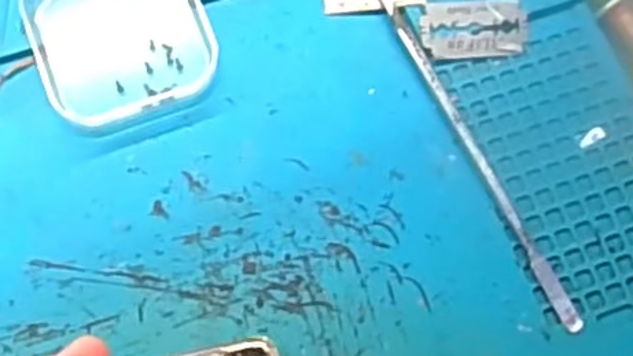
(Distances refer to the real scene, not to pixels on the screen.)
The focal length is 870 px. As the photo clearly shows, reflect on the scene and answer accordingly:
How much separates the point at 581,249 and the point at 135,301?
0.159 m

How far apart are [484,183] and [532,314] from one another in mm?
49

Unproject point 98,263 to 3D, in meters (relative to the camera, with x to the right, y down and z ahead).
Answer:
(-0.077, 0.030, 0.302)

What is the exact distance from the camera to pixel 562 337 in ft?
0.989

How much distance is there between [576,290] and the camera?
0.308 m

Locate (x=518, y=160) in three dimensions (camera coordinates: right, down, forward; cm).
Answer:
(7.5, -0.7, 32.4)

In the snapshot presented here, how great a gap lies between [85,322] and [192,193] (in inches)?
2.29

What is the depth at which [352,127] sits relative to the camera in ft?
1.063

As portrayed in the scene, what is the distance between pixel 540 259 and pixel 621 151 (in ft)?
0.174

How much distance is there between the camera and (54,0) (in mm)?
326

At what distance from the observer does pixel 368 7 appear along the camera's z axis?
33.9 centimetres

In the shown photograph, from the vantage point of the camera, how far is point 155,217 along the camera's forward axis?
0.308m

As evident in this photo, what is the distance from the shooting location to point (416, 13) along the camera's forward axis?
335mm

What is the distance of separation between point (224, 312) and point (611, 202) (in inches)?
5.72

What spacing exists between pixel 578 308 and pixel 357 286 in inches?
3.03

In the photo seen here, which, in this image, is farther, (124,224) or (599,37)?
(599,37)

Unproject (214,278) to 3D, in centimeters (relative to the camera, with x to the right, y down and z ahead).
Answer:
(-3.6, 3.5, 30.2)

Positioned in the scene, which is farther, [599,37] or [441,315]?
[599,37]

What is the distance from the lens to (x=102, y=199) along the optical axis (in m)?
0.309

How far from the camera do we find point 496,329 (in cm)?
30.2

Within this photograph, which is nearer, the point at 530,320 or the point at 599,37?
the point at 530,320
